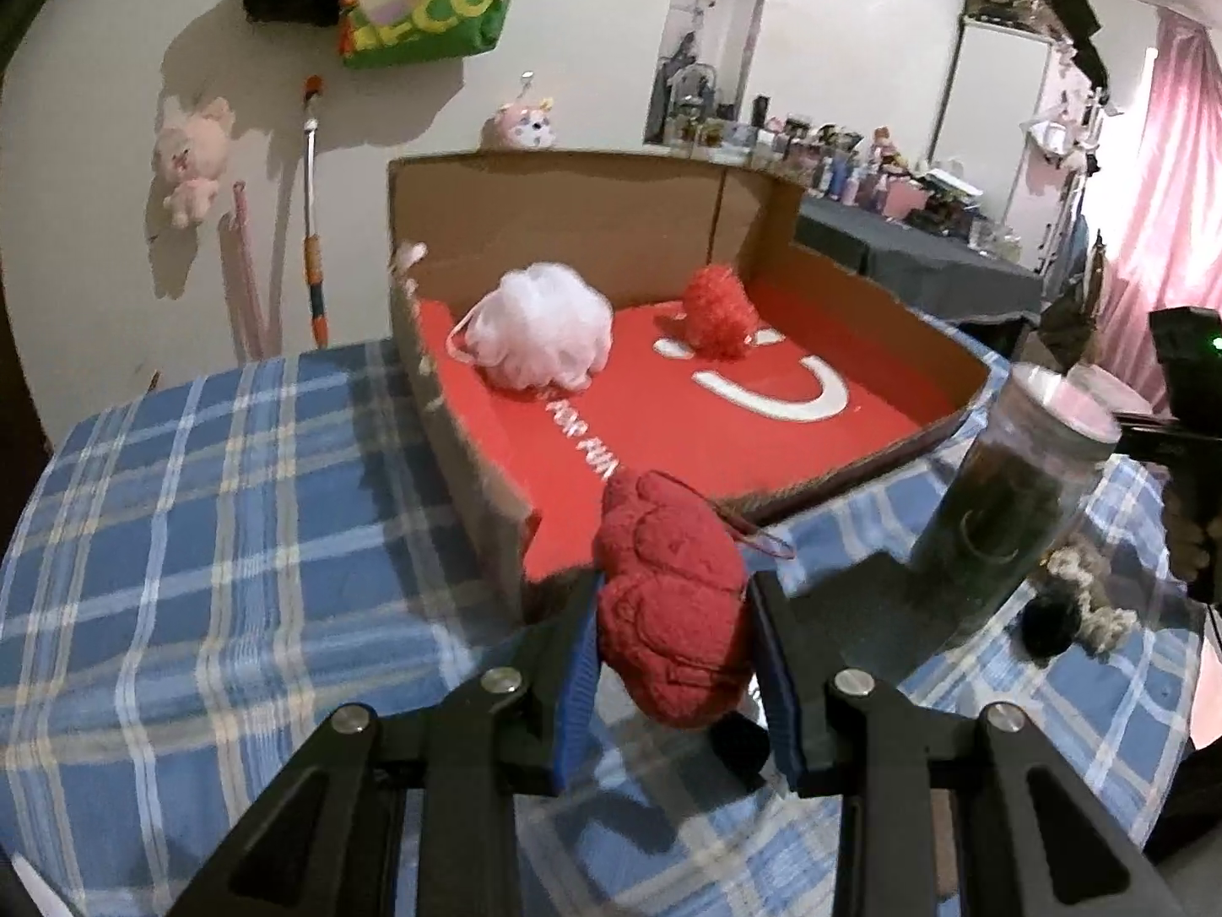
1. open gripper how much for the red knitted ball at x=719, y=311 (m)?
Approx. 0.056 m.
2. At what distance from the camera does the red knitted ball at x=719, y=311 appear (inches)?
Approx. 15.0 in.
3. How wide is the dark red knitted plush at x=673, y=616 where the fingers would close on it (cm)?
Approx. 3.2 cm.
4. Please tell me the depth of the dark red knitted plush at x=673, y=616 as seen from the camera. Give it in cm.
Approx. 10.1 cm.
